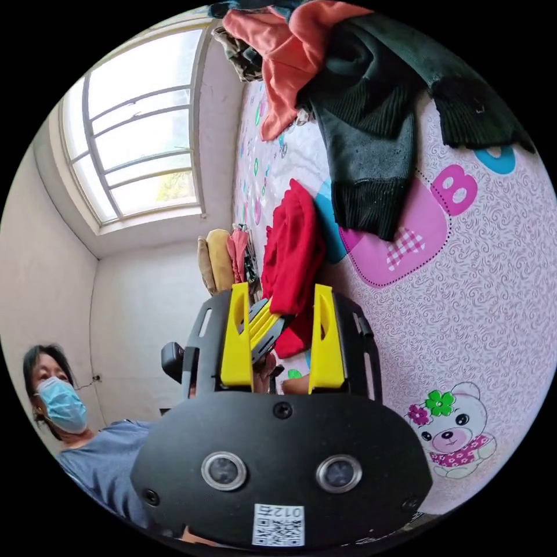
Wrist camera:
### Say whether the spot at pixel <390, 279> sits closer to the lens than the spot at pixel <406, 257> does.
No

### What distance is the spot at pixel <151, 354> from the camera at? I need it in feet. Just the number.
6.9

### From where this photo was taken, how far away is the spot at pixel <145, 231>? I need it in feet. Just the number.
7.6

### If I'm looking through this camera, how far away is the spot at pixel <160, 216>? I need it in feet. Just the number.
7.5

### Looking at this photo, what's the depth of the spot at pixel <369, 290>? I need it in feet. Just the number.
0.8

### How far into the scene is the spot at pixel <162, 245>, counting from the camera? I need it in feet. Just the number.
9.2

